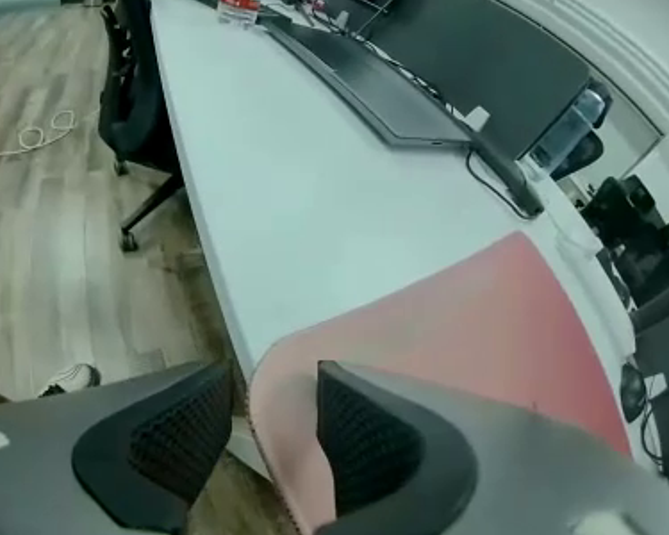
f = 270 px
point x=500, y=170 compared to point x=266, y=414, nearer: point x=266, y=414
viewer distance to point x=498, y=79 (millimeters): 439
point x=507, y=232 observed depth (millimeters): 318
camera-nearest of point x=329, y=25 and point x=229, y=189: point x=229, y=189
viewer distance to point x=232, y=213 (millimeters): 143
